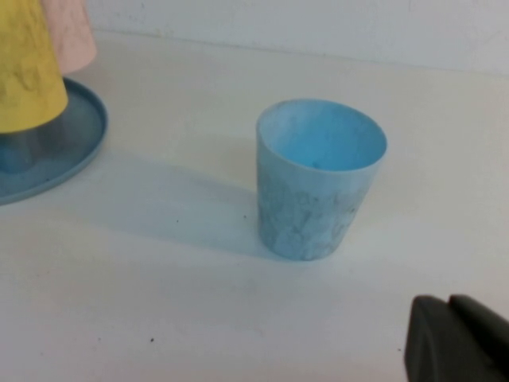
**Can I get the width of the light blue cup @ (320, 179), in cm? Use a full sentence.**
To grasp the light blue cup @ (320, 179), the gripper must open about 6.8 centimetres.

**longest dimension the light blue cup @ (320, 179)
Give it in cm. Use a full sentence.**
End to end, the light blue cup @ (320, 179) spans about 10.4 centimetres.

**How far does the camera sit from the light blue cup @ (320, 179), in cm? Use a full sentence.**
From where the picture was taken, the light blue cup @ (320, 179) is about 26.0 centimetres away.

